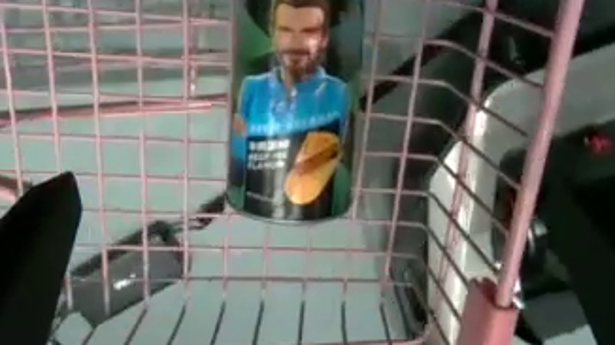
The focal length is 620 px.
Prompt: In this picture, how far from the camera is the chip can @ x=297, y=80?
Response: The range from the camera to the chip can @ x=297, y=80 is 28 centimetres.

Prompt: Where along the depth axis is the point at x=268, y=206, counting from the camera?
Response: The distance from the camera to the point at x=268, y=206 is 30 centimetres.

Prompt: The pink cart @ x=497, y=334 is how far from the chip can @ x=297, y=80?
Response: In the real scene, the chip can @ x=297, y=80 and the pink cart @ x=497, y=334 are separated by 14 centimetres, point to point.

